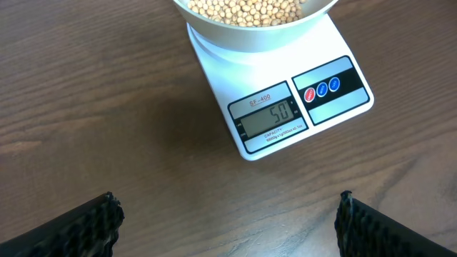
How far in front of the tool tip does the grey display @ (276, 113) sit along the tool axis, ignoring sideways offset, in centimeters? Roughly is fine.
15 cm.
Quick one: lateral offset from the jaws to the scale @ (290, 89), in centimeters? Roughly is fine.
Right by 6 cm.
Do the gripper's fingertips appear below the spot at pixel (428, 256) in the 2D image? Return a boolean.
False.
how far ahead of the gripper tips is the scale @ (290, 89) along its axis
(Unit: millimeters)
161 mm.
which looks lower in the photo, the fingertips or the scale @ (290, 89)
The fingertips.
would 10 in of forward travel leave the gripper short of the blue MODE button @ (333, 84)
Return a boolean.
False
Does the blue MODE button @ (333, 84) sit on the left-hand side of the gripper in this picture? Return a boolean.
False
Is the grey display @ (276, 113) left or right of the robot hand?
Right.
